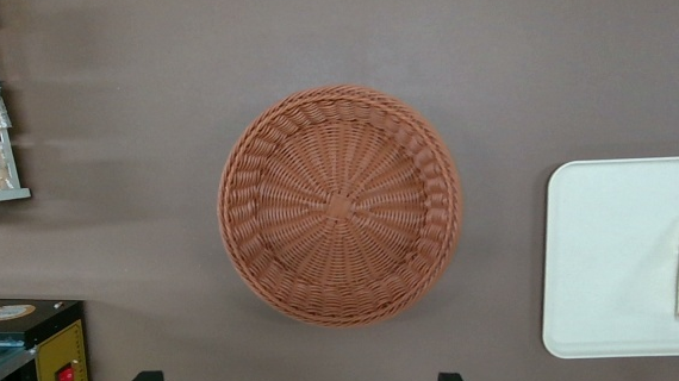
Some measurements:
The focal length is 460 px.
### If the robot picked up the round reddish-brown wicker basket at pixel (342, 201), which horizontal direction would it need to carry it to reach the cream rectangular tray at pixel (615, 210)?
right

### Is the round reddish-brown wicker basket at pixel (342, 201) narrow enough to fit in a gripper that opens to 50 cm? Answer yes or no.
yes

